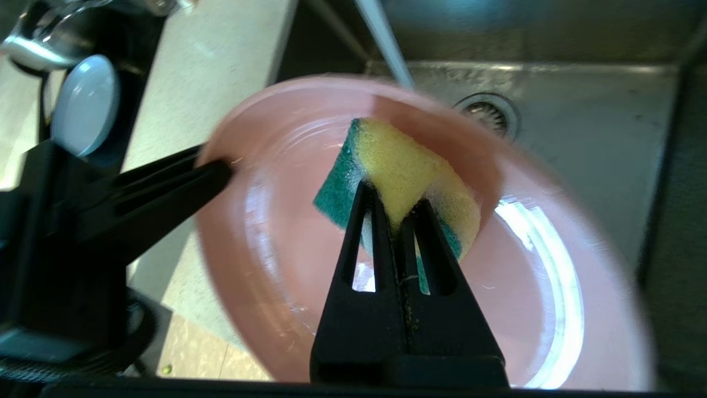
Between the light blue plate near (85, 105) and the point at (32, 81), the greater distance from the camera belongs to the point at (32, 81).
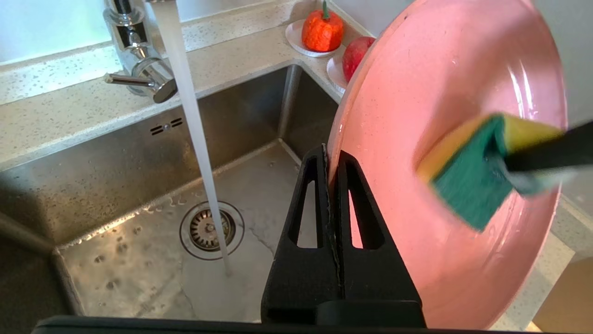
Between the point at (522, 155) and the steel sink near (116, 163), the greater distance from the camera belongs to the steel sink near (116, 163).
